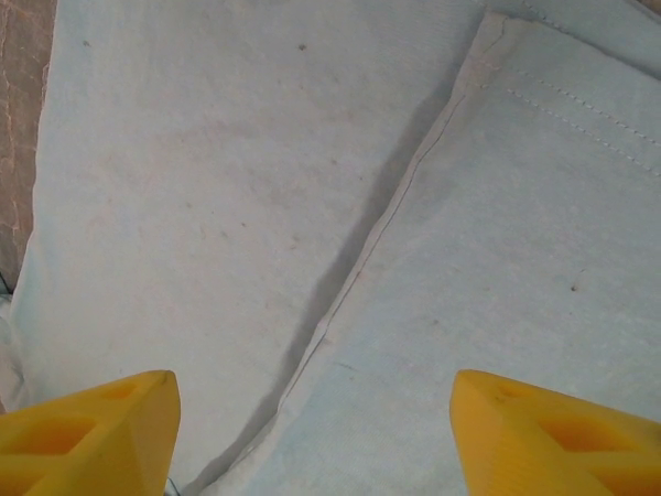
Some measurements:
Input: Give the depth of the cloth seen at (238, 115) relative to the camera.
Output: 0.192 metres
Input: side-to-side offset of the cloth seen at (238, 115) from fingertips
Output: Left: 0.034 metres
Input: Per the end effector's camera, does it need to go up or down to point at the cloth seen at (238, 115)?
Output: Up
